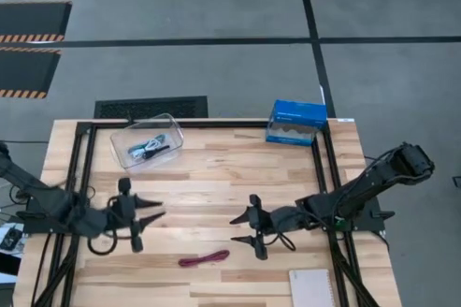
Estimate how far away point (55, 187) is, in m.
0.679
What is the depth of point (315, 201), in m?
0.770
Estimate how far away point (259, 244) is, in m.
0.797
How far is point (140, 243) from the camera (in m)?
0.688
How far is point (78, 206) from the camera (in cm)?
66.3
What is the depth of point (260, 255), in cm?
78.3
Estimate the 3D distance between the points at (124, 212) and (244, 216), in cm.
36.9
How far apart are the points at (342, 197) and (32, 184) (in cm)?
73.6
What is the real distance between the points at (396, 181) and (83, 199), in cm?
72.1
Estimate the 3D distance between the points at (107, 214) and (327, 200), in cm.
54.4
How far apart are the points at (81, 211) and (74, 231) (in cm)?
13.3
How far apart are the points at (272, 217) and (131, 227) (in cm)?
37.6
